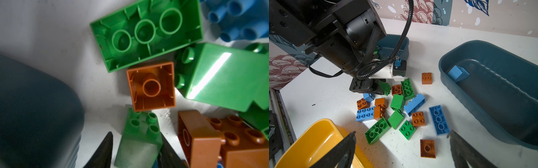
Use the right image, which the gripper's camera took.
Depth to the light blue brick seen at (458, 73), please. roughly 27.2 centimeters
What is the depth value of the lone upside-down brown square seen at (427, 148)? roughly 21.2 centimeters
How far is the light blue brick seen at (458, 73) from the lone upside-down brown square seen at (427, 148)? roughly 20.2 centimeters
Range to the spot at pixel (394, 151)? roughly 23.8 centimeters
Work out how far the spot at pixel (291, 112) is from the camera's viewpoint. roughly 39.3 centimeters
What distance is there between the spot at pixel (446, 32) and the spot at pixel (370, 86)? roughly 41.7 centimeters
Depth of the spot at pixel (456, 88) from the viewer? roughly 22.8 centimeters
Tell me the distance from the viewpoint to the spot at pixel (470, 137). roughly 22.0 centimeters
